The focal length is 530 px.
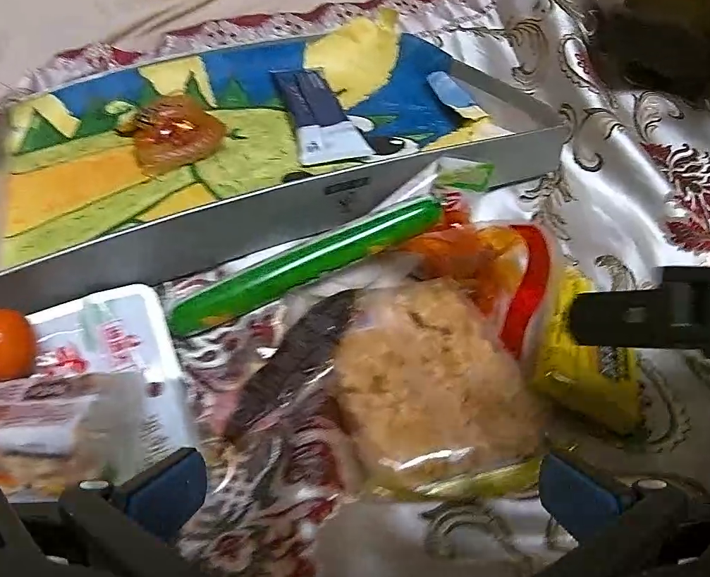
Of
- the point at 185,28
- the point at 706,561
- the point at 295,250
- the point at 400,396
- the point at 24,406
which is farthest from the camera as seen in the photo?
the point at 185,28

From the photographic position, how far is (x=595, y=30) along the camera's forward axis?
15.98 inches

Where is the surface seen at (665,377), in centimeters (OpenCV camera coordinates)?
(15.3, 4.2, 22.3)

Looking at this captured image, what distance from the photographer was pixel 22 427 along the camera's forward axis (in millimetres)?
142

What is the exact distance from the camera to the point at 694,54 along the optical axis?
0.355 m

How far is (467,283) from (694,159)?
0.255m

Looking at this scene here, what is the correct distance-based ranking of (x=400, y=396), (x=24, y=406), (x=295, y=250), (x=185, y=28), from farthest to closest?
(x=185, y=28), (x=295, y=250), (x=400, y=396), (x=24, y=406)

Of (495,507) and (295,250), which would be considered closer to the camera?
(495,507)

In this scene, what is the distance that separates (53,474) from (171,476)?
0.070 m

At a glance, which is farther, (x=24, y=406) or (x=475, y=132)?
(x=475, y=132)

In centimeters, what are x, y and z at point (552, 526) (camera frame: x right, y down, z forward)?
(7.0, 8.3, 16.2)

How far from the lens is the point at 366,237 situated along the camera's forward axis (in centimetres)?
23.8

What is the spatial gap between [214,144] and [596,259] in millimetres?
249

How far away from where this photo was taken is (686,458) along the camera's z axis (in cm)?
18.3

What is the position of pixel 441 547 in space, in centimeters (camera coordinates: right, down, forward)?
(2.8, 8.5, 15.6)

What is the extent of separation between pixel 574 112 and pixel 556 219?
133mm

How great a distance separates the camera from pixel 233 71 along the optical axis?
41.6 cm

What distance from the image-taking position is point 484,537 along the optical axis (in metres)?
0.159

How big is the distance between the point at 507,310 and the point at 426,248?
0.161ft

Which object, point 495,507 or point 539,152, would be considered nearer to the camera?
point 495,507

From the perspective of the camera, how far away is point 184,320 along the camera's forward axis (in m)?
0.221

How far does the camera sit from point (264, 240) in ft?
0.811

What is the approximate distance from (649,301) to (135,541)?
0.149m
